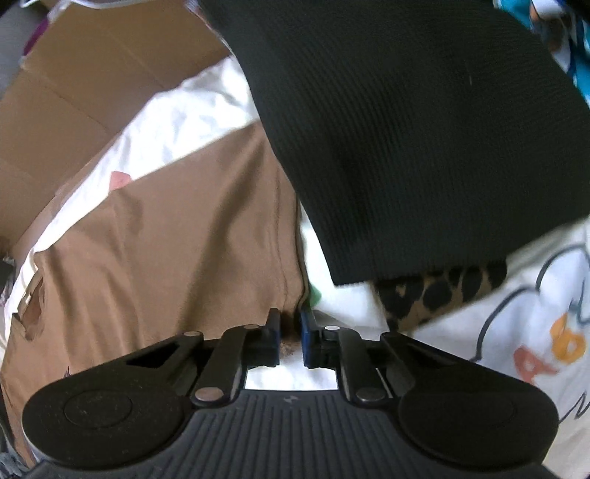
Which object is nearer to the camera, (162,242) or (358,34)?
(358,34)

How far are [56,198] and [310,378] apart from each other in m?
0.470

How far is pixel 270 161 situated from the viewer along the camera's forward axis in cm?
20.2

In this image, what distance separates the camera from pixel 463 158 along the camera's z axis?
114 mm

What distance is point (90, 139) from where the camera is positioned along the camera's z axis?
363 mm

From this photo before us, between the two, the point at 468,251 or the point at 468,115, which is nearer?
the point at 468,115

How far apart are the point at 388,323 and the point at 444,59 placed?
5.75 inches

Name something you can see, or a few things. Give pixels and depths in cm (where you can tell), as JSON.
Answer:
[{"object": "white printed cloth", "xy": [535, 332]}, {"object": "black ribbed garment", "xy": [406, 147], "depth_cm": 11.8}]

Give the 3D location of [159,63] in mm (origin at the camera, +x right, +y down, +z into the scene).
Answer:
(-190, -270, 295)

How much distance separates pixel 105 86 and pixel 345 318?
0.446 metres

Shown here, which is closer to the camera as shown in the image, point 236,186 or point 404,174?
point 404,174

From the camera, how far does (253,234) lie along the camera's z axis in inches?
7.56

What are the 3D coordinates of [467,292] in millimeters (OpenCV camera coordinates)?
(101, 24, 135)

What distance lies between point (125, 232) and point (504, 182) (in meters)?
0.295

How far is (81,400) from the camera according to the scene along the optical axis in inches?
1.76

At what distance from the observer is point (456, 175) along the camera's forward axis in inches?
4.64

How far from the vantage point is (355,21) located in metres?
0.098

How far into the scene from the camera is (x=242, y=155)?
0.679 ft
